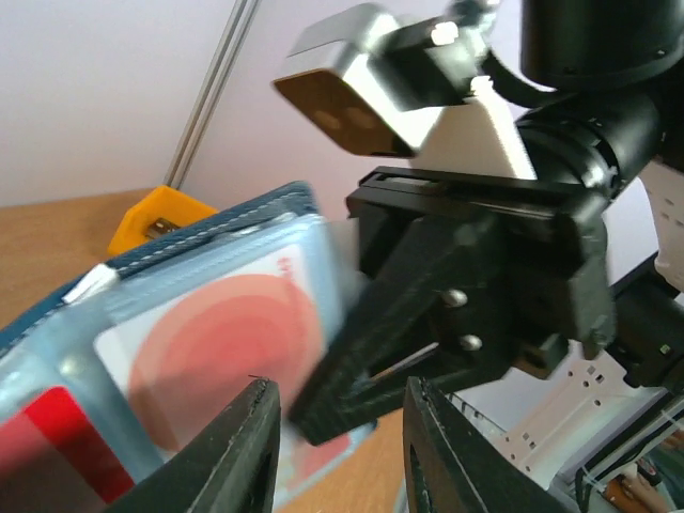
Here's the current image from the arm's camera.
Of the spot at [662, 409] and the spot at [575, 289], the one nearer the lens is the spot at [575, 289].
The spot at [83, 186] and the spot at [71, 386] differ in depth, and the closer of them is the spot at [71, 386].
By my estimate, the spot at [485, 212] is 13.2 centimetres from the camera.
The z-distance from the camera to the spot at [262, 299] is 11.5 centimetres.
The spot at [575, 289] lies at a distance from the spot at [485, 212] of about 3.4 centimetres.
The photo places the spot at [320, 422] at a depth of 13.3 centimetres.
